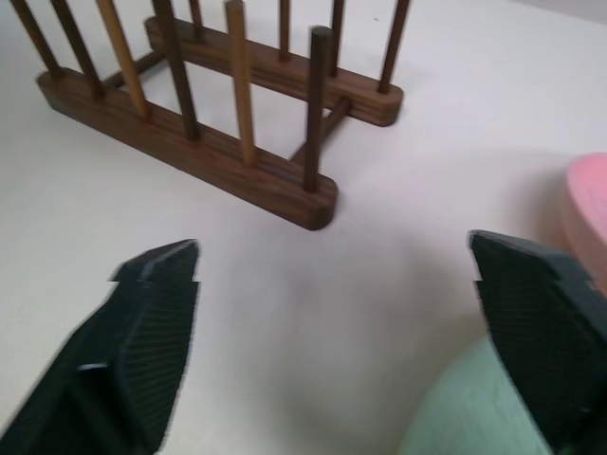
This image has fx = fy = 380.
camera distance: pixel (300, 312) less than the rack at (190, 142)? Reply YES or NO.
YES
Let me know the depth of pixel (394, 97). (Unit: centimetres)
That's 23.8 centimetres.
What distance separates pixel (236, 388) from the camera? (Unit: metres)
Pixel (236, 388) sits about 0.149 metres away.
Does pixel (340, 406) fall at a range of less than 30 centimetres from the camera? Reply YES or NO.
YES
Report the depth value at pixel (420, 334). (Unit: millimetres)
Roughly 163 millimetres from the viewpoint.
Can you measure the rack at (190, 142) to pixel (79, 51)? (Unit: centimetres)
Close to 8.0 centimetres.
